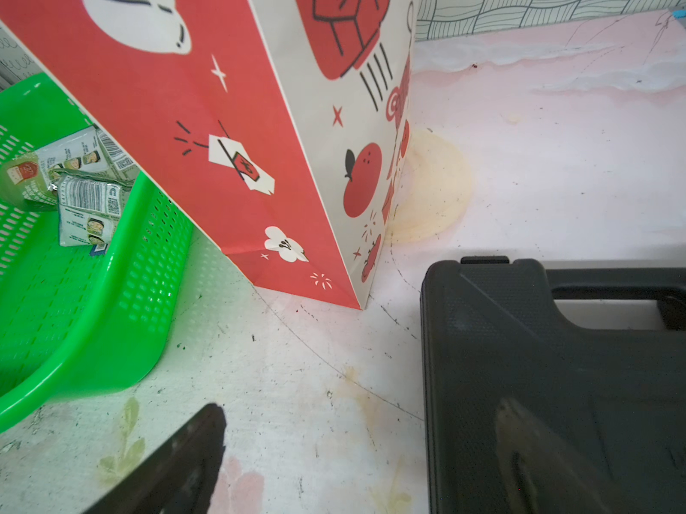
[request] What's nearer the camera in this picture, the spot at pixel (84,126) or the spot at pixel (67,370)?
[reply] the spot at pixel (67,370)
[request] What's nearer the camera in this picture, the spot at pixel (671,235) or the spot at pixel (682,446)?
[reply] the spot at pixel (682,446)
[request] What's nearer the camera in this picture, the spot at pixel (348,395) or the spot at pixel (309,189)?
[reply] the spot at pixel (309,189)
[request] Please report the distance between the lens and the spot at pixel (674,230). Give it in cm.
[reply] 21.9 centimeters
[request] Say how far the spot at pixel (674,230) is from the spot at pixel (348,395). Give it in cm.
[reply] 28.7 centimeters
